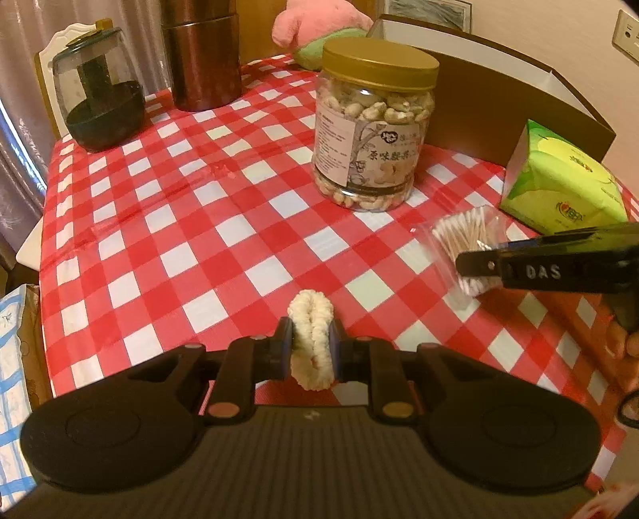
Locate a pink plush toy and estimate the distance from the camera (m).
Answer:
[315, 28], 0.384 m

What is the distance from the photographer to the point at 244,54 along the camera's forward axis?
48.4 centimetres

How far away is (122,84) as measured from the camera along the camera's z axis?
0.30 metres

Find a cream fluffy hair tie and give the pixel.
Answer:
(312,339)

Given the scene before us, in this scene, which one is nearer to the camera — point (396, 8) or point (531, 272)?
point (531, 272)

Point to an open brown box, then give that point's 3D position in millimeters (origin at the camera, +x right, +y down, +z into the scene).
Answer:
(499,107), at (208, -161, 253)

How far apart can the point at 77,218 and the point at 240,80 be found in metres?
0.30

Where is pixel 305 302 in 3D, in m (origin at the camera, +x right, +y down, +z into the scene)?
(-0.003, 0.028, 0.165)

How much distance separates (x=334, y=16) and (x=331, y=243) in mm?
402

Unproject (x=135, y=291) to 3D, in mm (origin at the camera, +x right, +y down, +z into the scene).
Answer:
(-141, 31, 208)

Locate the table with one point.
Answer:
(167,223)

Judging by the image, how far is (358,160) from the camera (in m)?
0.23

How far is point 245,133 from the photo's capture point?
1.103 feet

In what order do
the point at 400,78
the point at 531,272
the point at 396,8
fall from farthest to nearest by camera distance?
the point at 396,8 > the point at 400,78 > the point at 531,272

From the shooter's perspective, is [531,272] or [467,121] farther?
[467,121]

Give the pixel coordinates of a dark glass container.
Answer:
[100, 104]

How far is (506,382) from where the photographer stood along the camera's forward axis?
6.2 centimetres

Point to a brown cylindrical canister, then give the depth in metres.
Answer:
(201, 60), 0.323 metres

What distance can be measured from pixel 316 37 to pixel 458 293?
438 mm

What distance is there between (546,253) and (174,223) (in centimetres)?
27.9

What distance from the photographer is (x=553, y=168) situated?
0.20 meters

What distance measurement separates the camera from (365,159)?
0.732 feet

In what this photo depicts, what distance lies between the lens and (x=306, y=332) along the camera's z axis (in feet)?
0.50
